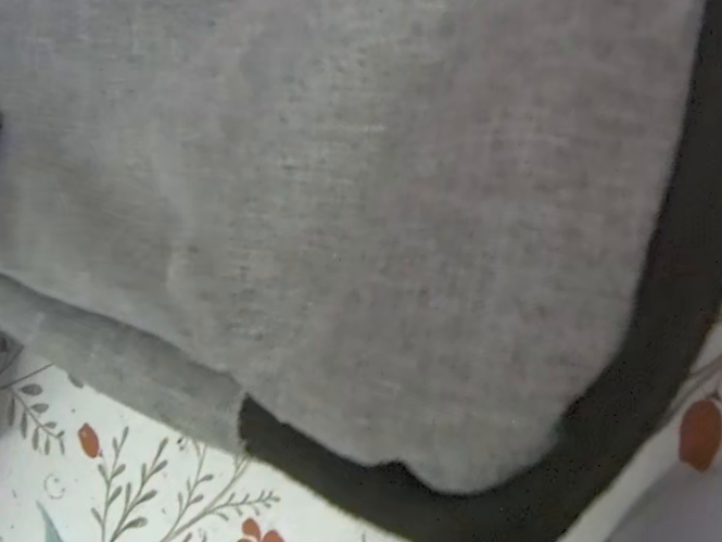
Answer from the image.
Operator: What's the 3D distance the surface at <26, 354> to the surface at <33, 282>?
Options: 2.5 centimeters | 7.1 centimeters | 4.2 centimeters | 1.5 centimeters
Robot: 7.1 centimeters
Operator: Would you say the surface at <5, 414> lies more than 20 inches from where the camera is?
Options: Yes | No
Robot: No
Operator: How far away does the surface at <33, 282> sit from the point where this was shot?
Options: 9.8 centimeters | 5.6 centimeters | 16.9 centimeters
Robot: 16.9 centimeters
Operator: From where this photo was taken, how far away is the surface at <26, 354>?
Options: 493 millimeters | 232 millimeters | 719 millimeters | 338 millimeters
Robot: 232 millimeters
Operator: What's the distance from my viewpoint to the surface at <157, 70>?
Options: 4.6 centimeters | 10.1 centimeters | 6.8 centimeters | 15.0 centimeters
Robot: 15.0 centimeters
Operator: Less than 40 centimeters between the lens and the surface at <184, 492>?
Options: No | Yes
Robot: Yes
